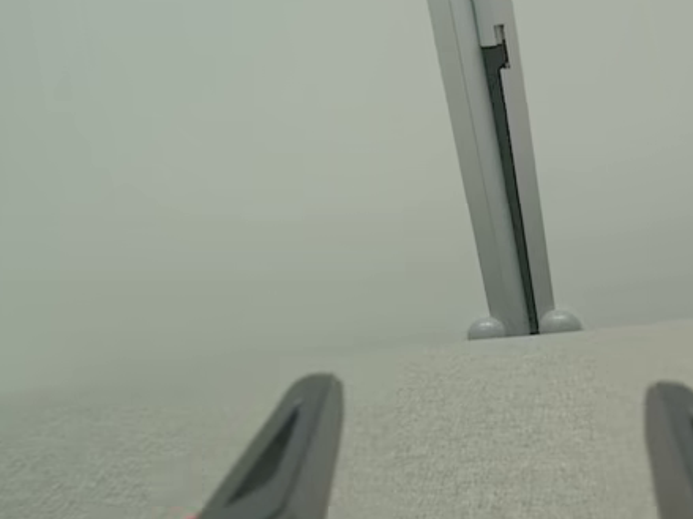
Depth estimate for the spot at (368, 235), please. [millimetres] Answer: 726
Please tell me the depth of the spot at (422, 287) as seen from the camera. [millimetres] Answer: 727
Depth check: is the spot at (591, 451) in front of the spot at (338, 223) from the camera's point of view? Answer yes or no. Answer: Yes.
Is the camera more than 1000 mm away from the spot at (209, 276)? Answer yes or no. Answer: No.
How far away from the viewer does the spot at (177, 202) sit? [millimetres] Answer: 773
What distance separates the spot at (393, 147) from the camera? [millimetres] Answer: 688
In the actual world, the spot at (338, 223) is how far from the spot at (591, 451)? [millimetres] Answer: 466
